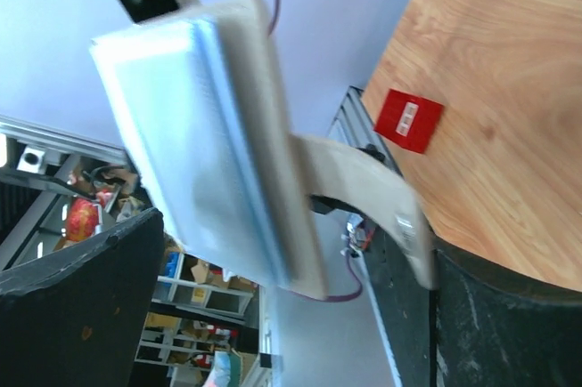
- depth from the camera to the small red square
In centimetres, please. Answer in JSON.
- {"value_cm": 46.1}
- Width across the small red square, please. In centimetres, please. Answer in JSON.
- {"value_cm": 6.1}
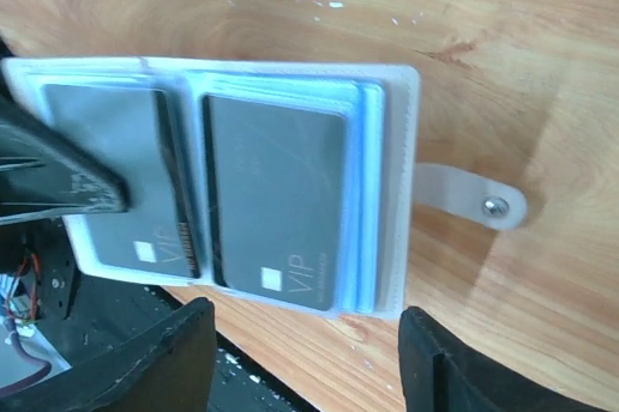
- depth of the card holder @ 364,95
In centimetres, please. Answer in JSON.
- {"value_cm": 16.7}
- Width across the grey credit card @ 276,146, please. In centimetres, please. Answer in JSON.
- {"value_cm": 5.3}
